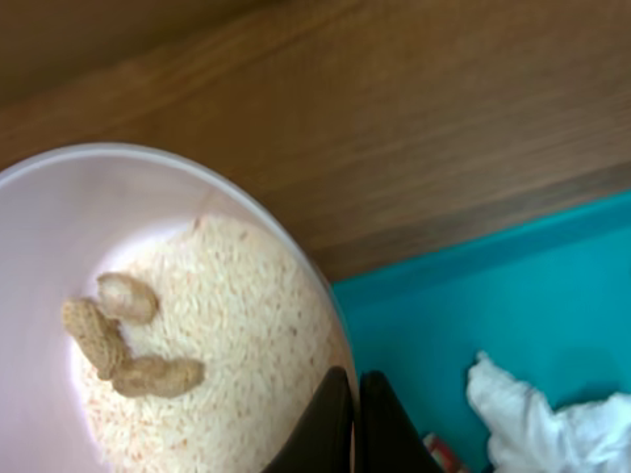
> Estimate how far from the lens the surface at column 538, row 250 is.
Around 19.2 cm.
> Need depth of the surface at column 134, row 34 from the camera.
Around 28.2 cm.
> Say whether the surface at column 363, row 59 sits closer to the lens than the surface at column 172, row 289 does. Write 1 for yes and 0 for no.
0
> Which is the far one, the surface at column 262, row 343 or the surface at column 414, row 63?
The surface at column 414, row 63.
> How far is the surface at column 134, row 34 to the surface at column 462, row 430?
Around 29.8 cm.
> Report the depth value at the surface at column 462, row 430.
Around 18.9 cm.
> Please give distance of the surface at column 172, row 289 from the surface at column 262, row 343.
Around 3.7 cm.
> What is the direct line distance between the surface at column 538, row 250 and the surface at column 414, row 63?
Around 12.4 cm.
